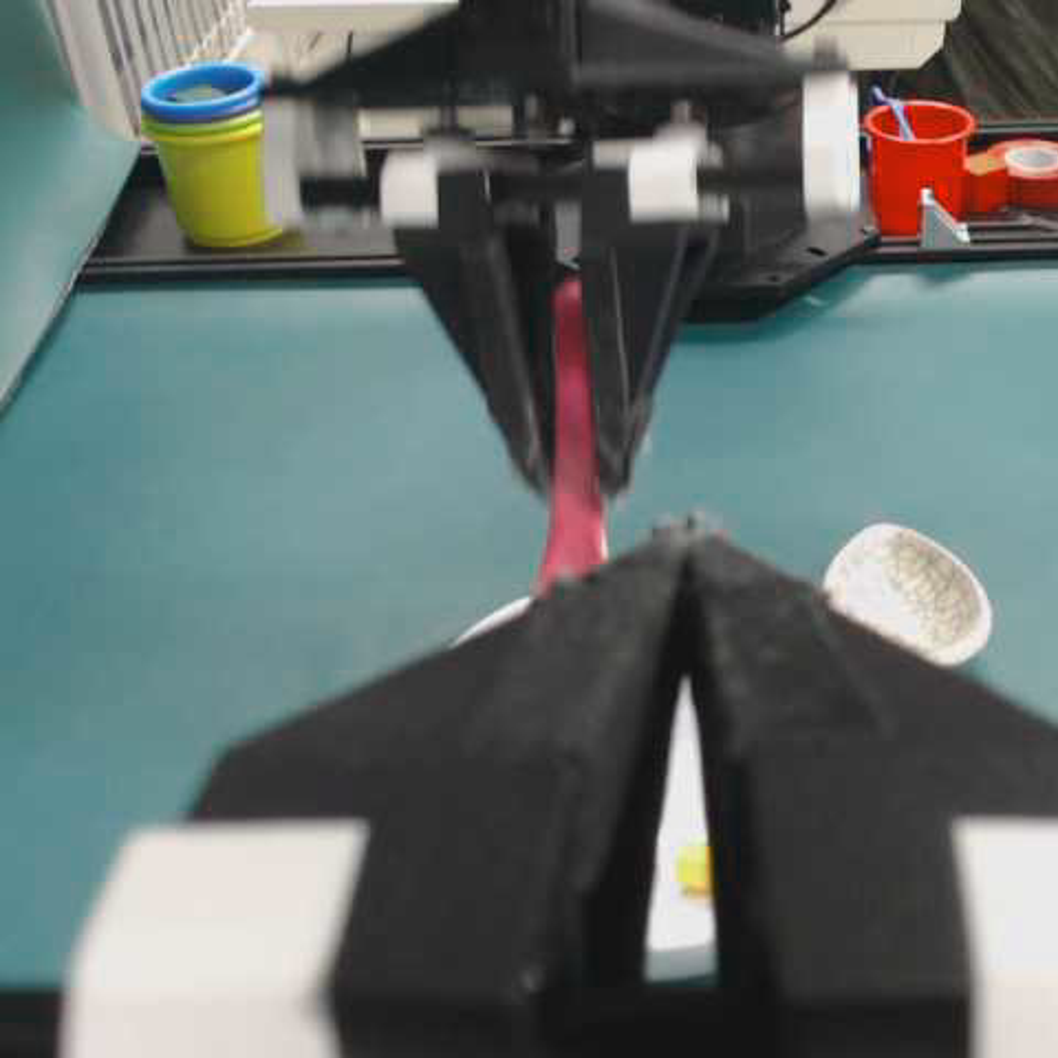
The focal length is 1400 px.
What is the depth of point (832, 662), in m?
0.08
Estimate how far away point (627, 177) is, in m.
0.31
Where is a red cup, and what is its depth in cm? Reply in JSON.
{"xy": [909, 166], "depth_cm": 85.3}
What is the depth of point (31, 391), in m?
0.73
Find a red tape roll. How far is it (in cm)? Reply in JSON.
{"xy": [1045, 170], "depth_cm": 89.2}
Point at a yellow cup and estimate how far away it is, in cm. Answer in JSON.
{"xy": [212, 159], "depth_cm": 81.9}
